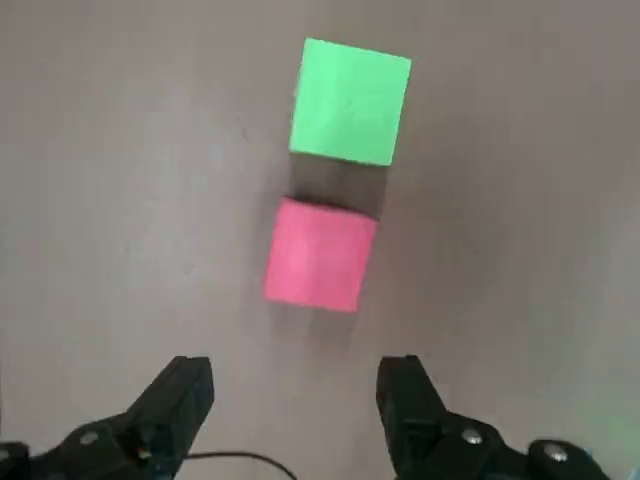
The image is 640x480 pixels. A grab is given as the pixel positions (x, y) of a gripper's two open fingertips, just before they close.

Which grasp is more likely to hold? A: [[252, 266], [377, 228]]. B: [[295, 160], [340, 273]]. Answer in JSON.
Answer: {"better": "A", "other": "finger_hits_object"}

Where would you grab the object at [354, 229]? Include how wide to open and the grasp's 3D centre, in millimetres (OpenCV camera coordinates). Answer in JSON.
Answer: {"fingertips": [[255, 237], [372, 259]], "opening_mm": 81, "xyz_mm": [-5, 3, 261]}

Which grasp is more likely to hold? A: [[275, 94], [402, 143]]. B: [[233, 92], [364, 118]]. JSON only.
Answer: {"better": "A", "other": "finger_hits_object"}

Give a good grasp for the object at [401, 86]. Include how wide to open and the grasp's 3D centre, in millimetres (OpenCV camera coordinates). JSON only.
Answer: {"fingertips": [[276, 99], [404, 123]], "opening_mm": 82, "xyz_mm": [12, -83, 244]}

